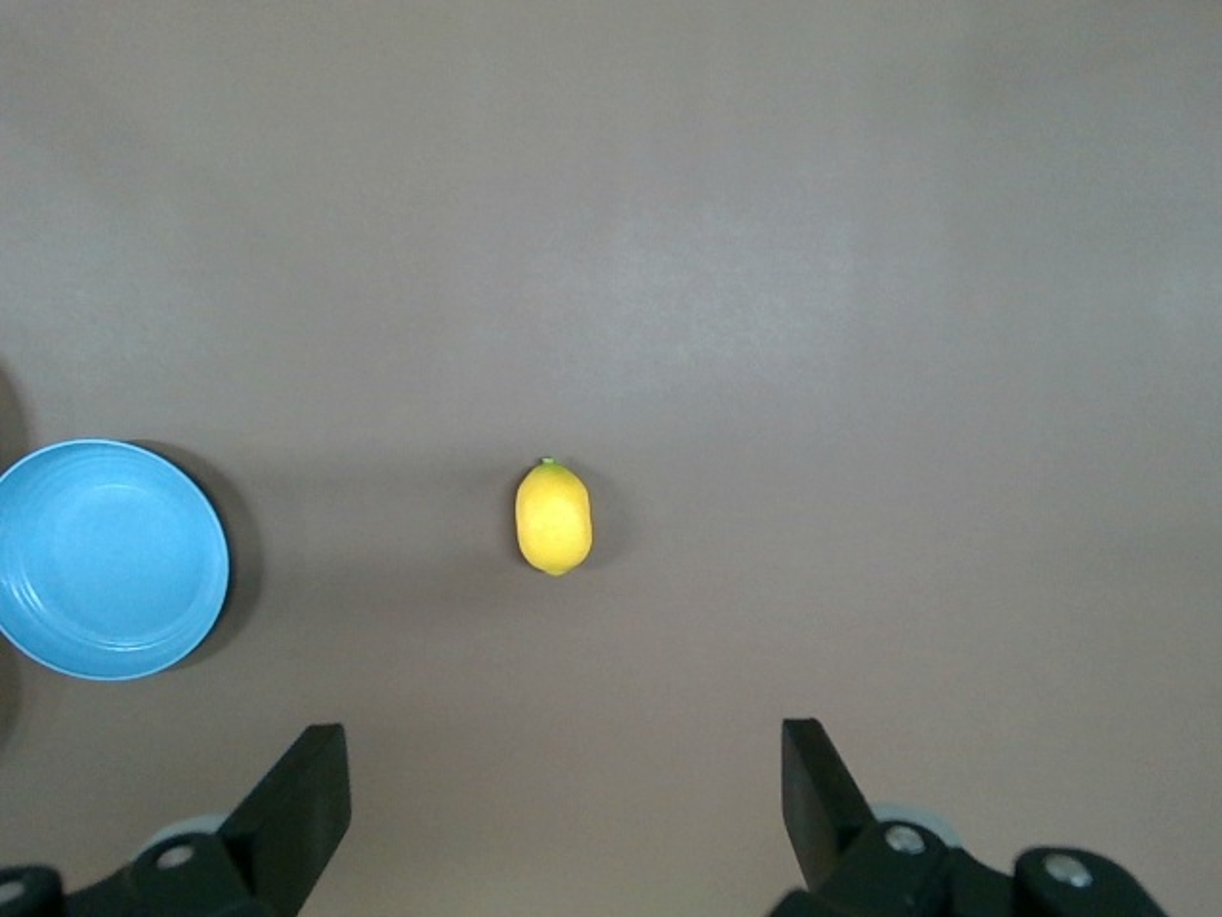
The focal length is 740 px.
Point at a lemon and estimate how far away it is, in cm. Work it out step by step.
Location: (552, 518)
Endpoints: (553, 461), (553, 575)
Apparent span = 575 - 461 = 114 px
Physical span: about 9.0 cm
Depth = focal length * physical span / apparent span = 740 * 9.0 / 114 = 58.4 cm
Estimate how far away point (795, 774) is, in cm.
13.7
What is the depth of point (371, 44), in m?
0.57
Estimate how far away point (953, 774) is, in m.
0.66
